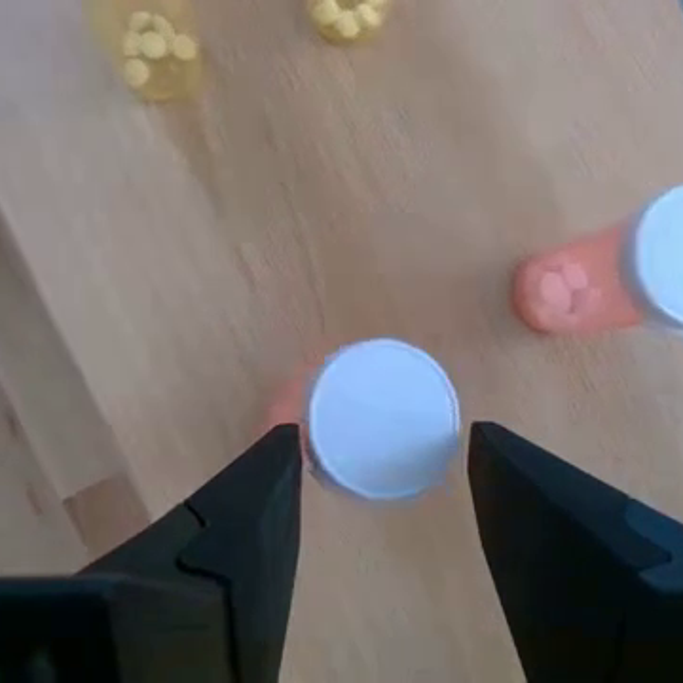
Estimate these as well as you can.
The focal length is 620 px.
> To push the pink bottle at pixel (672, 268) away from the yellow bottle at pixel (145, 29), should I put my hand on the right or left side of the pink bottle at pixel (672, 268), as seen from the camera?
left
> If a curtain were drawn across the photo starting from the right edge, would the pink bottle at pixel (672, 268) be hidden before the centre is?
yes
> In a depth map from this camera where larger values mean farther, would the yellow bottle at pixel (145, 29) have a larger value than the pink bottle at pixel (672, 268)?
yes
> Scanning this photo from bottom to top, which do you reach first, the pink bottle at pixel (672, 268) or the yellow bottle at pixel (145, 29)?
the pink bottle
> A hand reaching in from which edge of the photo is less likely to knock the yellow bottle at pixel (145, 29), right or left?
right
